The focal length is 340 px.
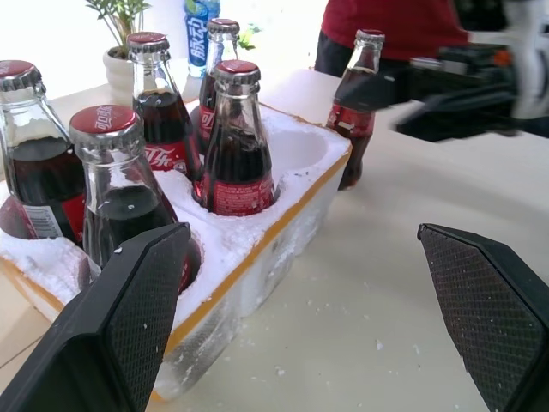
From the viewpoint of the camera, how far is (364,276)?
312 millimetres

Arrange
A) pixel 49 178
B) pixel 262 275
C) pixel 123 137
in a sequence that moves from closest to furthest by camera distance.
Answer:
1. pixel 123 137
2. pixel 49 178
3. pixel 262 275

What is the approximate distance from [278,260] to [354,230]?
12.6 centimetres

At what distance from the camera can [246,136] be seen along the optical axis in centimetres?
21.6

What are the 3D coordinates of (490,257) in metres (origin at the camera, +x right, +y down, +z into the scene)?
(0.047, 0.011, 0.072)

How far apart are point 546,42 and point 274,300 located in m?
0.260

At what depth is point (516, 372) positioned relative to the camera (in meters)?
0.062

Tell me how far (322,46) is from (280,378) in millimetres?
856

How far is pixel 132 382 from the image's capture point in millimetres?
64

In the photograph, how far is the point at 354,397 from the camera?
0.231 meters

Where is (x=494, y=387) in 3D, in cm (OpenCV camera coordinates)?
(4.5, 3.7, 6.8)

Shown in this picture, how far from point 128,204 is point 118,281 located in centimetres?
10.0

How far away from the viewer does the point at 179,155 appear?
265 mm

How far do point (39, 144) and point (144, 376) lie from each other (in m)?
0.174

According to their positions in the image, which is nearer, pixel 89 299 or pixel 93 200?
pixel 89 299

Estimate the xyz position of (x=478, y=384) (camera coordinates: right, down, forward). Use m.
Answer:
(0.046, 0.039, 0.074)

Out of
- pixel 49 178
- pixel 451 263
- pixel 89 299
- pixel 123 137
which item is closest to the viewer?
pixel 89 299

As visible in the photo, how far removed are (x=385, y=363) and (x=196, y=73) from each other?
612 mm

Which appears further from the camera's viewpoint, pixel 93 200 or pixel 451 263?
pixel 93 200

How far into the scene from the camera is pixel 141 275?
2.73 inches

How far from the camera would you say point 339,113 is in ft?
1.190

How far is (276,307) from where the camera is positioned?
0.282 meters
